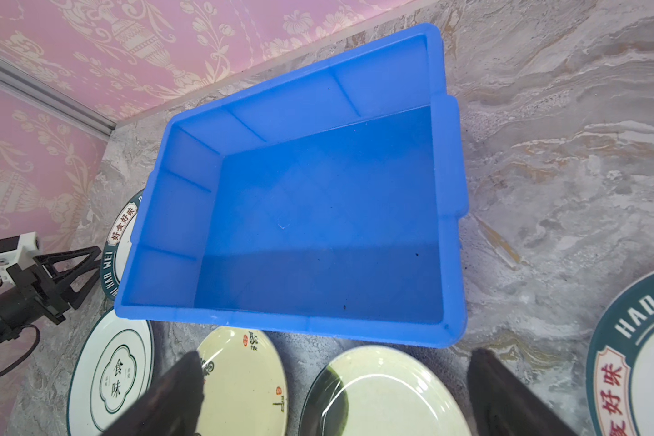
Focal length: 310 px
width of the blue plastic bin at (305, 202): 241 mm
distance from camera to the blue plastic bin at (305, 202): 379 mm
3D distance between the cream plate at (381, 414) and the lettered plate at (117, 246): 502 mm
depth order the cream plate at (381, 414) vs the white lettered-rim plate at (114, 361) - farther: the white lettered-rim plate
